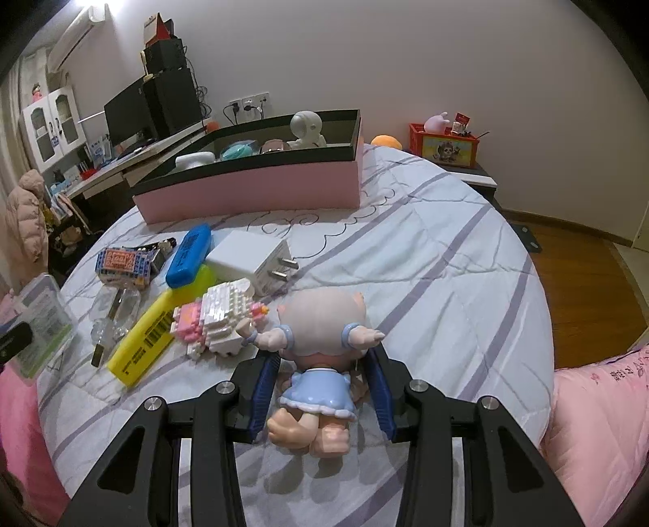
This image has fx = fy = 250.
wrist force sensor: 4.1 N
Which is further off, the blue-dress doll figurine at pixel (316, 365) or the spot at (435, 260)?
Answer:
The spot at (435, 260)
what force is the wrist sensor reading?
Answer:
The wrist force sensor reads 4.1 N.
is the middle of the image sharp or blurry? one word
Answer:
Sharp
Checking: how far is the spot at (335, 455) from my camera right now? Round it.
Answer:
Approximately 7 cm
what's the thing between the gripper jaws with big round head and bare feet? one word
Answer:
Doll
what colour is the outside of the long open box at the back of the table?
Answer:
The outside of the box is pink.
